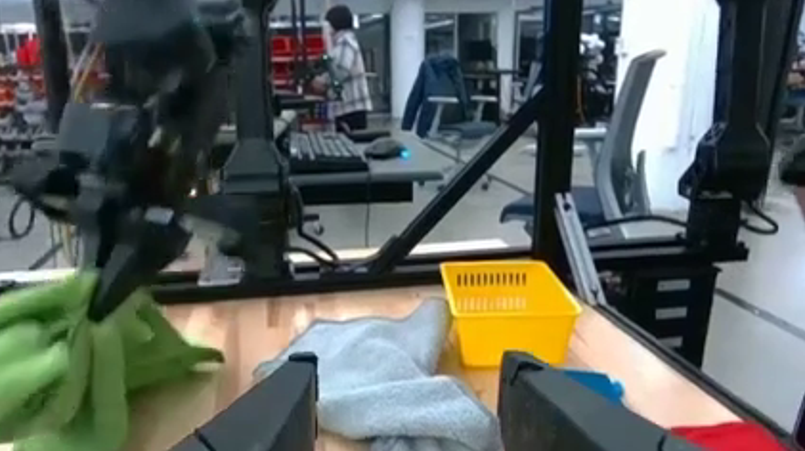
Going 20 cm along the direction the fingers point: short of the green cloth located at 29,371 still?
=> Yes.
How far are the fingers' ends from the grey cloth located at 398,408 in cm? Roughly is fine. Leave out the unit.
=> 34
Does aligning the hand with the green cloth located at 29,371 involve moving right?
=> No.
